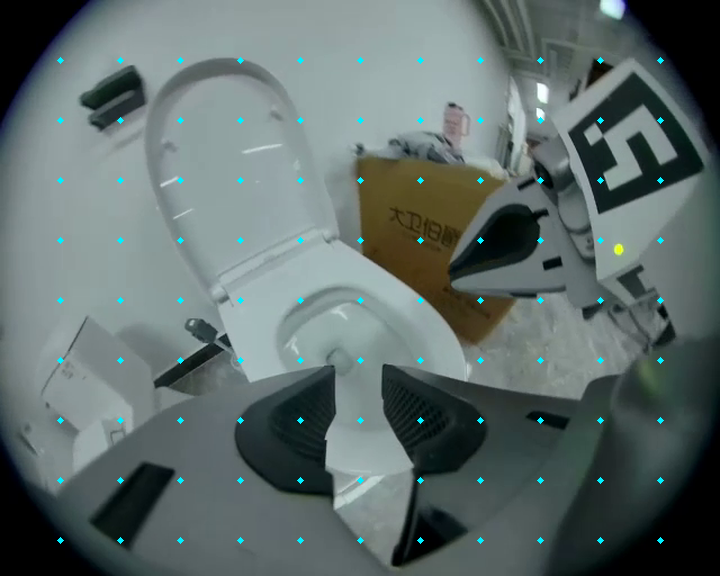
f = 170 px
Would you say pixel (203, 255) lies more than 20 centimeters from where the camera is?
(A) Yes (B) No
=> (A)
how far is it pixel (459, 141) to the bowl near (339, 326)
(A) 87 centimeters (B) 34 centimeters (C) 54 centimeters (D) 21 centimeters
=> (A)
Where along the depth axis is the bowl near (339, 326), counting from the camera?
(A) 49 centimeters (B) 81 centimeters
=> (A)
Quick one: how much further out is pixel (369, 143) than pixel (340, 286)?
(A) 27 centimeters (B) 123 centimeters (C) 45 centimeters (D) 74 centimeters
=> (A)
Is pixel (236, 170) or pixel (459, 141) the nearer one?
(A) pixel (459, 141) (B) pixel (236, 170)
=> (B)
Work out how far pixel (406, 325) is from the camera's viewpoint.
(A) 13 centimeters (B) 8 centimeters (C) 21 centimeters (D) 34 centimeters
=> (D)
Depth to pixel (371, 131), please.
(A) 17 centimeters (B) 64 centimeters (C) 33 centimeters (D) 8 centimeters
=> (B)
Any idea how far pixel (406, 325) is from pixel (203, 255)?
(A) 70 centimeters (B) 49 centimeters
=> (B)
